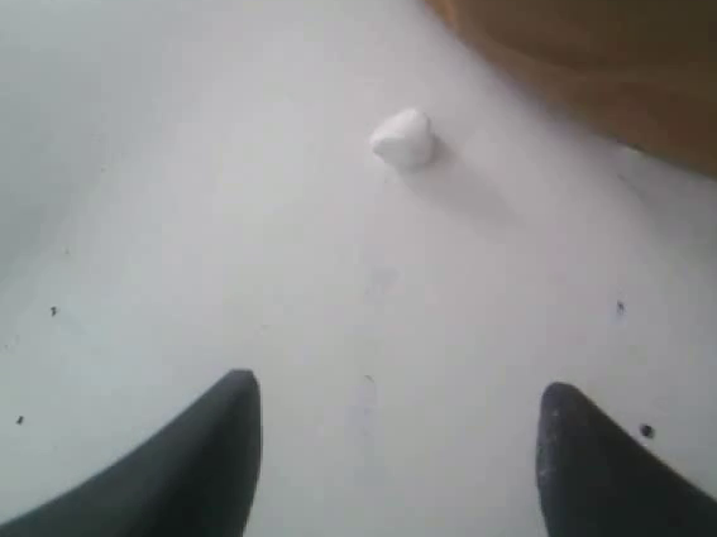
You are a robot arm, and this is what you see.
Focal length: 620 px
Prompt: Compute the distance from the fingertips to the brown paper bag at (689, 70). A rough figure will do. Answer in a sentence.
Response: The gap is 134 mm.

